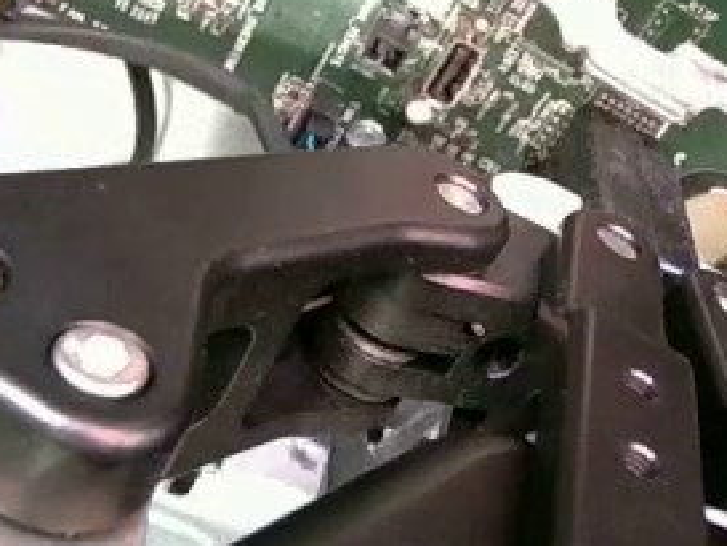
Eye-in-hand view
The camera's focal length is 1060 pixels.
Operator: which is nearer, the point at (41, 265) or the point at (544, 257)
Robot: the point at (41, 265)
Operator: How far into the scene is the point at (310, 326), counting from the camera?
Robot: ~4.6 inches
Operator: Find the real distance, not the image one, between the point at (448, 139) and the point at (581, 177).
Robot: ~3.0 inches
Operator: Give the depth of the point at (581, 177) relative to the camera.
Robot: ~5.7 inches
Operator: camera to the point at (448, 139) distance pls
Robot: ~8.6 inches
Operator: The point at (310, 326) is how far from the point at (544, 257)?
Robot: ~1.1 inches
